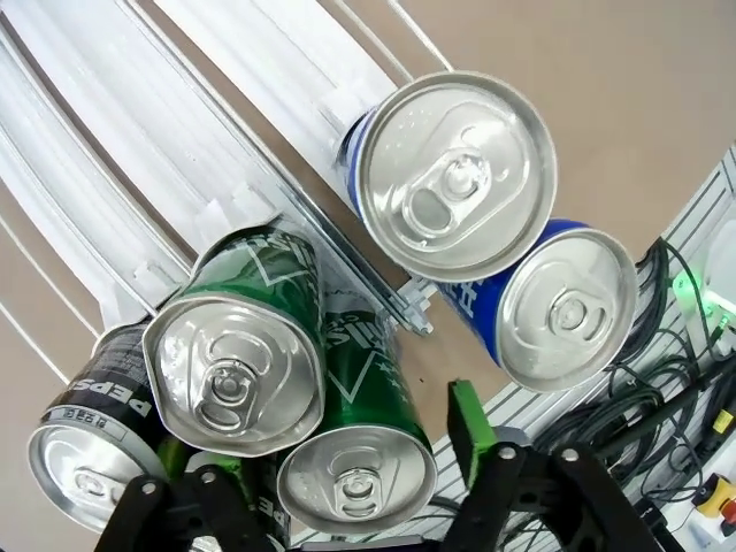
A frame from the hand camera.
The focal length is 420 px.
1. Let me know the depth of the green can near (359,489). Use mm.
120 millimetres.
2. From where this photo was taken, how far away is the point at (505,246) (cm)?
Estimated at 10.0 centimetres.
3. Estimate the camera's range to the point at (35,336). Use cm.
About 23.0 centimetres from the camera.
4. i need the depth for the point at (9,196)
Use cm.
It's about 19.9 centimetres away.
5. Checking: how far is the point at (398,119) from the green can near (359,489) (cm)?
Around 10.7 centimetres, point to point.
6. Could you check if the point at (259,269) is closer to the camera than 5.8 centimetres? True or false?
False
